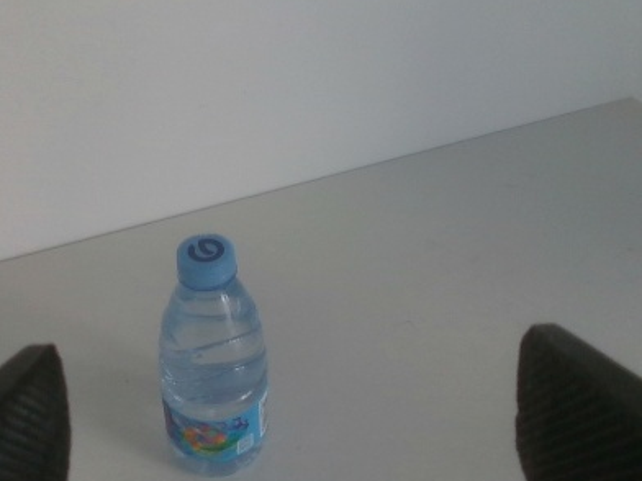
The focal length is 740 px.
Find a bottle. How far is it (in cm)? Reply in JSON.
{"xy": [212, 344], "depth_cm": 40.4}
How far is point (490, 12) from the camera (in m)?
0.700
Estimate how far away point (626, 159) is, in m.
0.743
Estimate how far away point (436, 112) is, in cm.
74.5
